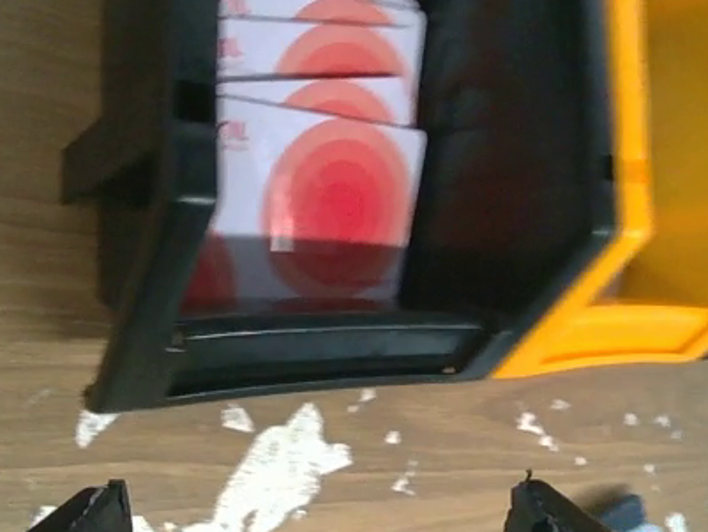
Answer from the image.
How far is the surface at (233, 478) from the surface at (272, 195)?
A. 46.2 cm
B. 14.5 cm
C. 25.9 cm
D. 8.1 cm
D.
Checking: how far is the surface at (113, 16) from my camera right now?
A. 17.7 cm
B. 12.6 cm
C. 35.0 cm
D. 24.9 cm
A.
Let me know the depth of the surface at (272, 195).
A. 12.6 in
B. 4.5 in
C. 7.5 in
C.
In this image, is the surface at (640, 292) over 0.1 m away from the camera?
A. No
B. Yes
B.
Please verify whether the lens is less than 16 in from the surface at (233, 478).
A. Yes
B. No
A.
